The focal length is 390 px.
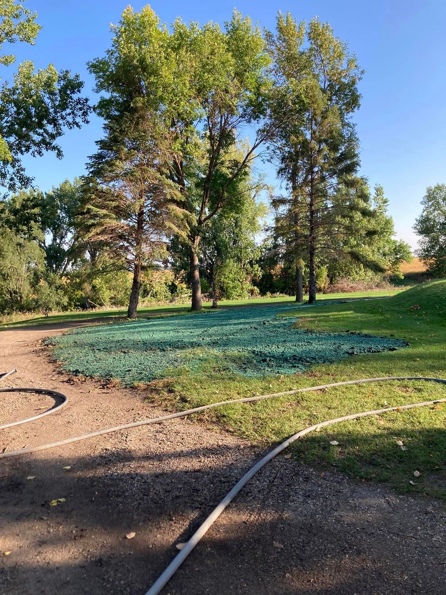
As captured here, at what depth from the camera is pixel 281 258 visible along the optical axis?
23.7 m

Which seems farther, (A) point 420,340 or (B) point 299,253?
(B) point 299,253

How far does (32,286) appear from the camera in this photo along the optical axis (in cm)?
3369

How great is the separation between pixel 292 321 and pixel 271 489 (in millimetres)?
9910

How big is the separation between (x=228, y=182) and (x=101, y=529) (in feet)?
68.2

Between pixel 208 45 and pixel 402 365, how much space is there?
1740 centimetres

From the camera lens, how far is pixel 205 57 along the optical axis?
17.6m

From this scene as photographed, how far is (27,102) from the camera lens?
16234 millimetres

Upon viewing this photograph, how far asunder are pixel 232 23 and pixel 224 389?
2041cm

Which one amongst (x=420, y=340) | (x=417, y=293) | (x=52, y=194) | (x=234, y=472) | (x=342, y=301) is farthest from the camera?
(x=52, y=194)

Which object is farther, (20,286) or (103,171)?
(20,286)

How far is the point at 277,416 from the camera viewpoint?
4.16 m

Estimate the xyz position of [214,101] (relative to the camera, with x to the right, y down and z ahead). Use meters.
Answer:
(-0.41, -9.86, 19.44)

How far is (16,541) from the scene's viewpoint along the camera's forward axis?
7.79 ft

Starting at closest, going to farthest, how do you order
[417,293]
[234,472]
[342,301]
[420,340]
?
[234,472]
[420,340]
[417,293]
[342,301]

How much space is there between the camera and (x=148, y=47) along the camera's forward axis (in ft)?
56.0

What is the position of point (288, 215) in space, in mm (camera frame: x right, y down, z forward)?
(3805, -4724, 22328)

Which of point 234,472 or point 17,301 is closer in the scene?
point 234,472

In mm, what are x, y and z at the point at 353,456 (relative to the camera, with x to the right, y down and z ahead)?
(1081, 1319, 3189)

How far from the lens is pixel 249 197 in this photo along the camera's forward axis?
80.2 ft

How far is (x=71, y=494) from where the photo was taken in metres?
2.89

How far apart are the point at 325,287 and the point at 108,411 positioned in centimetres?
3797

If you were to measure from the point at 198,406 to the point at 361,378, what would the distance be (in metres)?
2.47
